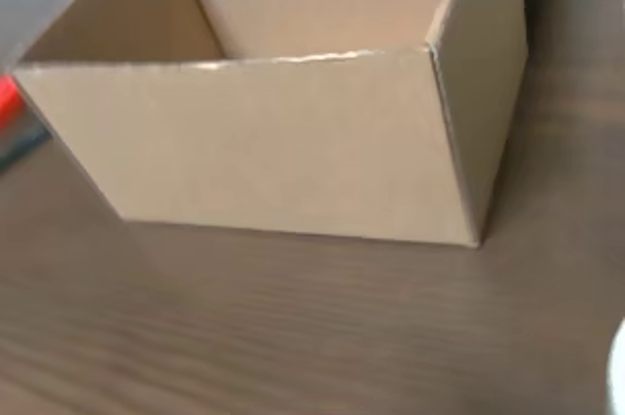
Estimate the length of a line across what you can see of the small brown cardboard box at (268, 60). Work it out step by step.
True size ≈ 22.7 cm
Edge pixels: (21, 60), (523, 60)
Size in pixels = 523 - 21 = 502 px
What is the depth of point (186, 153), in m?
0.283
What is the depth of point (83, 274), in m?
0.336
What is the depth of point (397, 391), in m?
0.247
